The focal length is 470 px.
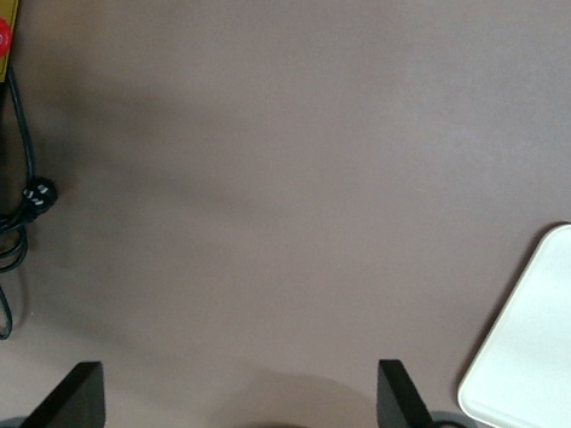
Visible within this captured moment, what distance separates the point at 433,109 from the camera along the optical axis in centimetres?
48.0

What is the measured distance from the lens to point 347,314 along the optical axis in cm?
53.9

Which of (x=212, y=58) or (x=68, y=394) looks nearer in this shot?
(x=68, y=394)

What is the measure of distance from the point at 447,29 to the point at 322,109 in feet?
0.48

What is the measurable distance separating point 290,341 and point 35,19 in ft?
1.46

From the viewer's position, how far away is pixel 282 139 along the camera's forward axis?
49.9 centimetres

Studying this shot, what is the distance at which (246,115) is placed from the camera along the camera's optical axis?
1.625ft

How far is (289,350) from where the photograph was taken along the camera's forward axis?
554 millimetres

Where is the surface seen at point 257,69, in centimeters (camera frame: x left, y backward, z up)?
(2.9, -48.5, 15.1)

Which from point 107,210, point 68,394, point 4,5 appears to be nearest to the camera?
point 68,394

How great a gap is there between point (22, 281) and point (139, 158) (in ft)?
0.70

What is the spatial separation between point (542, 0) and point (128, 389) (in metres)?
0.63

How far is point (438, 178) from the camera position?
0.50 meters

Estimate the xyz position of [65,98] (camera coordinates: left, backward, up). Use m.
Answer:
(0.236, -0.505, 0.125)

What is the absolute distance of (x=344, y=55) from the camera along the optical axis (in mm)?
476

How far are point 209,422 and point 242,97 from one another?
39.4 centimetres

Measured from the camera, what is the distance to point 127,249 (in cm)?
54.2

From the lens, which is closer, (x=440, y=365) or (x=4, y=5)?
(x=4, y=5)

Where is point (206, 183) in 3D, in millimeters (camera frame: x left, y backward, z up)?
(87, -516, 34)

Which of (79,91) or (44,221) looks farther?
(44,221)

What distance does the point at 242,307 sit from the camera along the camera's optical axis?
0.55 meters

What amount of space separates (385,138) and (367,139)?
19mm

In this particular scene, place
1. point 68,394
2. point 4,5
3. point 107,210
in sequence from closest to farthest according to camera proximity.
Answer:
point 68,394 → point 4,5 → point 107,210
